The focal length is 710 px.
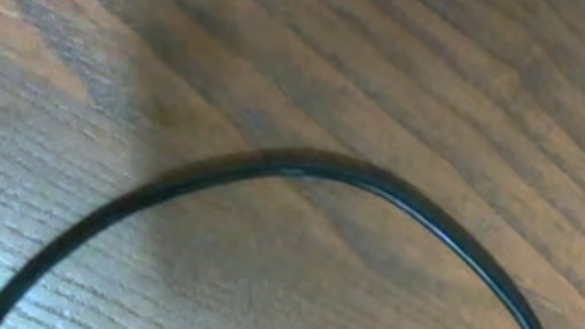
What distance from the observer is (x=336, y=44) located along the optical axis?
19.3cm

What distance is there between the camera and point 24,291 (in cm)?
18.5

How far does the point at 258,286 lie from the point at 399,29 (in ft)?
0.261

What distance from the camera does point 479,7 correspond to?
7.82 inches

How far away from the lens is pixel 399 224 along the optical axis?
0.652ft

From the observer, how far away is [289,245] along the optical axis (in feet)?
0.637

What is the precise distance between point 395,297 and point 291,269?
3.1cm

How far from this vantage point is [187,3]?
0.615 ft

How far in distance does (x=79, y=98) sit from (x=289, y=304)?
0.238 feet

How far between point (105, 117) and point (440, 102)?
0.087 m

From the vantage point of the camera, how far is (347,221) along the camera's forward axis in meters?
0.196

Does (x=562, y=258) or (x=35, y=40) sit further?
(x=562, y=258)

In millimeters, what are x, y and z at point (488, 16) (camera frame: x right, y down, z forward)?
(56, -42, 199)

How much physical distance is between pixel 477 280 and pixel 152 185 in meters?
0.094

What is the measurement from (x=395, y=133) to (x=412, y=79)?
1.6 centimetres

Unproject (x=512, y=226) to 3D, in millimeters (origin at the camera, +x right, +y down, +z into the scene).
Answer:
(66, 18, 204)

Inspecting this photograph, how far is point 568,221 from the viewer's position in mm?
207

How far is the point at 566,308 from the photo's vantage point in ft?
0.684

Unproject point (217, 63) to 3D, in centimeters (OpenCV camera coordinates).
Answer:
(-1.7, -2.5, 18.9)
